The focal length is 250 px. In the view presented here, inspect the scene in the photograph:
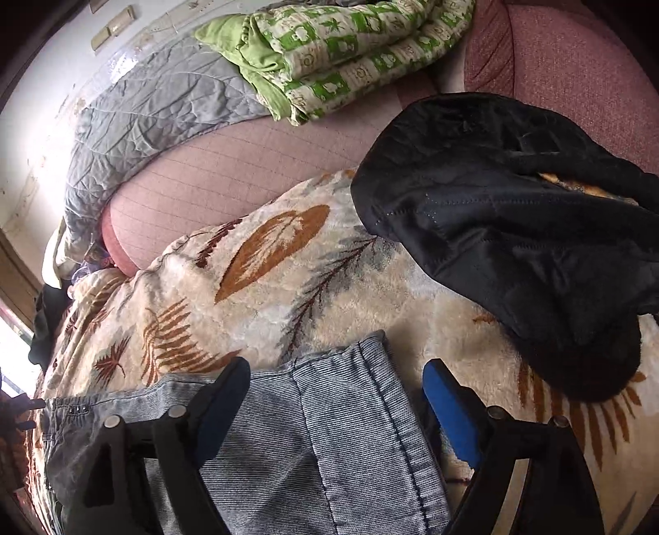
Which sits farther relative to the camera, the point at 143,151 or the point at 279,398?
the point at 143,151

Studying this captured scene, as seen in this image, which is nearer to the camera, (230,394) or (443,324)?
(230,394)

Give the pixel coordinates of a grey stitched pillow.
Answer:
[155, 106]

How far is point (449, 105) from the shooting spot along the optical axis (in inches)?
10.84

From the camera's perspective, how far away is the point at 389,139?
0.924 ft

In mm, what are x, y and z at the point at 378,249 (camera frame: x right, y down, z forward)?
(41, -37, 229)

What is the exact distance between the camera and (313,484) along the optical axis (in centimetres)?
11.7

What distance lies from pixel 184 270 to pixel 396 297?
302mm

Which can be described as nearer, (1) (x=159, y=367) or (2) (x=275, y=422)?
(2) (x=275, y=422)

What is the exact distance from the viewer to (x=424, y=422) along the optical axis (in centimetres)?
12.8

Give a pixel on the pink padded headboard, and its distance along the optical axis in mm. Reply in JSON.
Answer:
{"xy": [246, 163], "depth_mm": 367}

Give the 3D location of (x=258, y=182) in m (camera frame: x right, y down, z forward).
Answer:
(-0.129, -0.184, 0.389)

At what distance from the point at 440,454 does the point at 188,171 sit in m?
0.51

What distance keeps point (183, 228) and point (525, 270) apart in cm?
51.5

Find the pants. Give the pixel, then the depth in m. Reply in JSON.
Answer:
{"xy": [337, 420], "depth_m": 0.140}

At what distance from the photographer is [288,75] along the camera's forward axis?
21.6 cm

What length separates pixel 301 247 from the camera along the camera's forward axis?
10.63 inches

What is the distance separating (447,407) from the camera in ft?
0.28

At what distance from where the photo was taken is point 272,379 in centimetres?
16.9

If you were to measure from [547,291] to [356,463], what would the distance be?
0.535 ft
